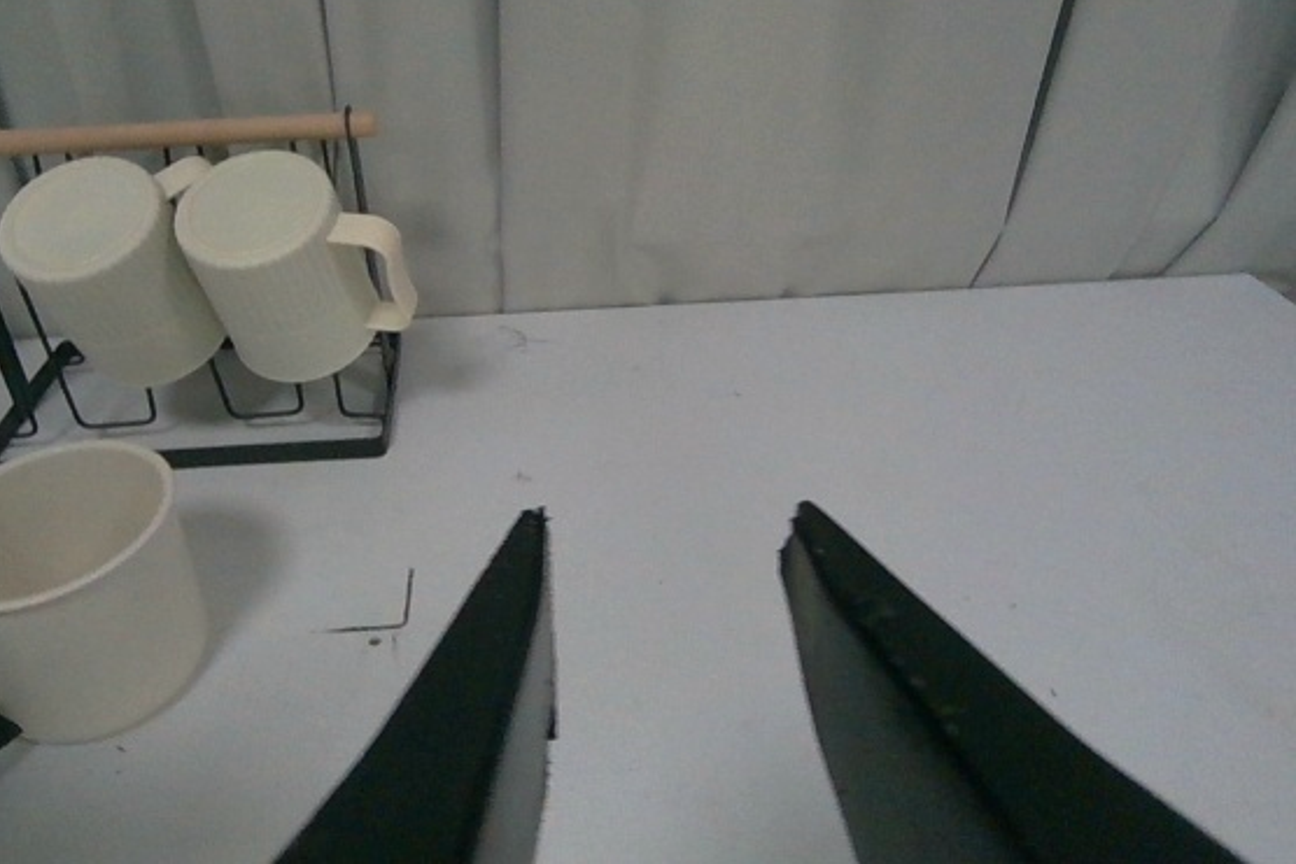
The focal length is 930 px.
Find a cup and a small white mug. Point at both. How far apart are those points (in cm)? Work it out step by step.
Cup: pixel (61, 613), depth ≈ 31.6 cm
Small white mug: pixel (87, 241), depth ≈ 40.6 cm
Gap in the image plane ≈ 14.0 cm
Depth gap = 40.6 − 31.6 = 9.0 cm
Straight-line distance = √(gap in the image plane² + depth gap²) = √(14.0² + 9.0²) = 16.6 cm
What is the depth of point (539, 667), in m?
0.083
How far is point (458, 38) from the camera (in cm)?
51.3
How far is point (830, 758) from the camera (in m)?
0.089
